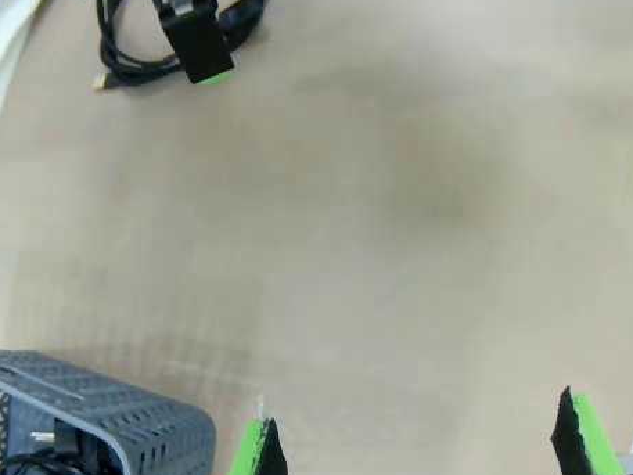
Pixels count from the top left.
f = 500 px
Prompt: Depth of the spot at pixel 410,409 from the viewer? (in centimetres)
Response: 31.1 cm

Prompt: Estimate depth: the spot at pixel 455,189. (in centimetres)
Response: 32.8 cm

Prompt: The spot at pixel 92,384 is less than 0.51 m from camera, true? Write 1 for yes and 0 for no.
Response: 1

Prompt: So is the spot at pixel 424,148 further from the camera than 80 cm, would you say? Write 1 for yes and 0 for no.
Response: 0

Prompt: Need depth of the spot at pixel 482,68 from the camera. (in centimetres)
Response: 33.8 cm

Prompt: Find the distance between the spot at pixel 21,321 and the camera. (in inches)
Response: 15.3 in

